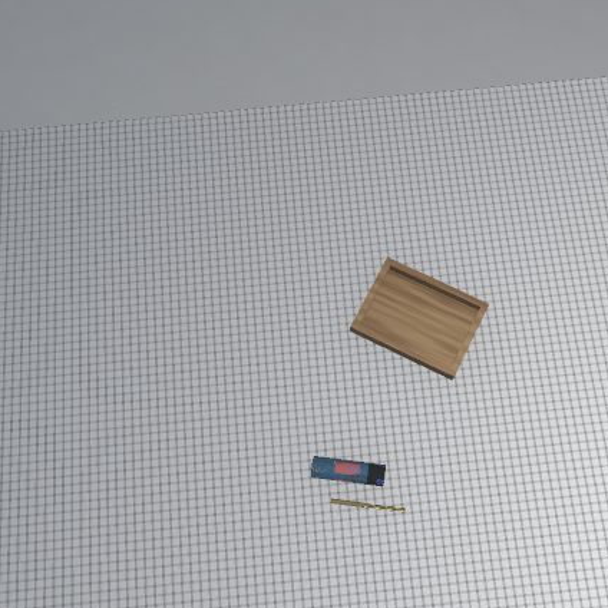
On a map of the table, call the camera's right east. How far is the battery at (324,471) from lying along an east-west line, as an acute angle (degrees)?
8
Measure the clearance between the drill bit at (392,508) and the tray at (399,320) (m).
0.137
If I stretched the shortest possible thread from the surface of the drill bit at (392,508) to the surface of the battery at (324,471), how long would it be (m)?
0.018
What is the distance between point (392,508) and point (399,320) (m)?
0.191
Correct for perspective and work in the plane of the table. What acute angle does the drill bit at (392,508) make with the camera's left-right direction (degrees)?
8
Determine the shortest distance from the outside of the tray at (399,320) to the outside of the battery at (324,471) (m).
0.109
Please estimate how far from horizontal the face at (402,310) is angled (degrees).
0
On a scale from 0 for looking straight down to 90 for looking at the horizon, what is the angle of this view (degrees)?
21
